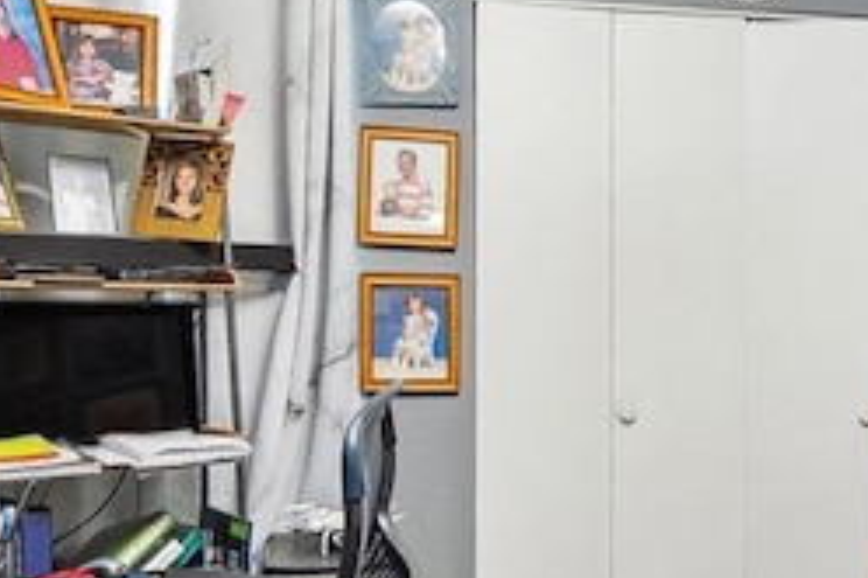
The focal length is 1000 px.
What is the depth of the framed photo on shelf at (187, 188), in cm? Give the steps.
Opposite edges: (180, 135), (180, 240)
Real span ≈ 27.1 cm
Apparent span = 240 - 135 = 105 px
Depth = focal length × real span / apparent span = 1000 × 27.1 / 105 = 258.1 cm
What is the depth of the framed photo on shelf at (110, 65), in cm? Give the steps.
Opposite edges: (59, 57), (158, 57)
Real span ≈ 25.3 cm
Apparent span = 158 - 59 = 99 px
Depth = focal length × real span / apparent span = 1000 × 25.3 / 99 = 255.6 cm
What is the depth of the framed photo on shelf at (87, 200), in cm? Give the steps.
Opposite edges: (82, 157), (82, 235)
Real span ≈ 19.8 cm
Apparent span = 235 - 157 = 78 px
Depth = focal length × real span / apparent span = 1000 × 19.8 / 78 = 253.8 cm
